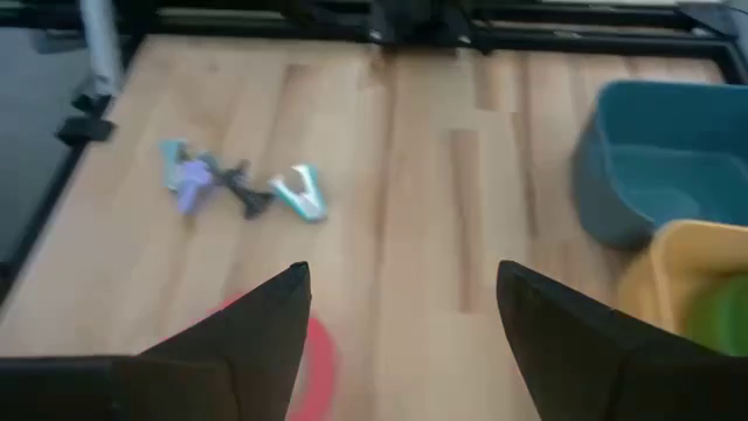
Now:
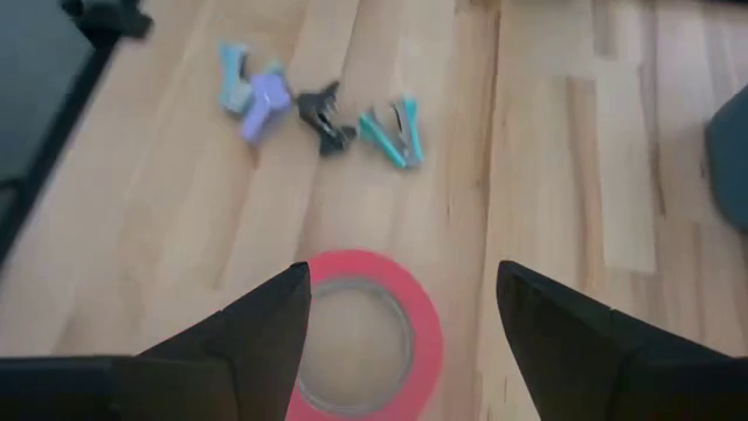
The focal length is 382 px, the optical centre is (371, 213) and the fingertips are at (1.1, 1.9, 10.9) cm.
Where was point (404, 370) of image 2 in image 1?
[304, 394]
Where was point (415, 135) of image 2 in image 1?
[317, 194]
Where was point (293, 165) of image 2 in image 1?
[224, 228]
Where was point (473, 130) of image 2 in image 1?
[371, 184]
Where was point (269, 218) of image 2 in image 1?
[202, 272]
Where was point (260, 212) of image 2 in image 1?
[194, 268]
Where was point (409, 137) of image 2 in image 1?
[312, 196]
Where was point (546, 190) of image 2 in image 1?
[434, 228]
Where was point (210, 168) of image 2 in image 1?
[155, 238]
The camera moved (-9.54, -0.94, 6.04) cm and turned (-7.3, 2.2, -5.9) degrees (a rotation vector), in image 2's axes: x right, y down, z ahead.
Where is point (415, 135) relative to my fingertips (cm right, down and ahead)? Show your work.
Same point in image 1: (317, 194)
Lens distortion: small
Without the rotation = (317, 194) rotated by (7.3, -2.2, 5.9) degrees = (306, 138)
Parallax in x = 306 - 415 = -109 px
Pixels from centre = 306 - 371 = -65 px
Depth = (focal length * move right - pixels from centre * move ahead) / parallax = (382 * (-9.54) - (-65) * 6.04) / (-109) = (-3644.28 - (-392.6)) / (-109) = -3251.68 / (-109) = 29.8 cm
Right of the camera = (x - centre x) * depth / focal length = (415 - 371) * 29.8 / 382 = 3.4 cm
Down from the camera = (y - centre y) * depth / focal length = (135 - 213) * 29.8 / 382 = -6.1 cm
From the fingertips = (right, down, depth) - fingertips = (3.4, -6.1, 29.8) - (1.1, 1.9, 10.9) = (2.3, -8.0, 18.9) cm
If I closed now, would that point be between the fingertips? no
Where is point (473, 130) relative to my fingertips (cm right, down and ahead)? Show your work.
Same point in image 1: (371, 184)
Lens distortion: small
Without the rotation = (371, 184) rotated by (7.3, -2.2, 5.9) degrees = (362, 134)
Parallax in x = 362 - 473 = -111 px
Pixels from centre = 362 - 371 = -9 px
Depth = (focal length * move right - pixels from centre * move ahead) / parallax = (382 * (-9.54) - (-9) * 6.04) / (-111) = (-3644.28 - (-54.36)) / (-111) = -3589.92 / (-111) = 32.3 cm
Right of the camera = (x - centre x) * depth / focal length = (473 - 371) * 32.3 / 382 = 8.6 cm
Down from the camera = (y - centre y) * depth / focal length = (130 - 213) * 32.3 / 382 = -7.0 cm
From the fingertips = (right, down, depth) - fingertips = (8.6, -7.0, 32.3) - (1.1, 1.9, 10.9) = (7.5, -8.9, 21.4) cm
If I closed now, would that point be between the fingertips? no
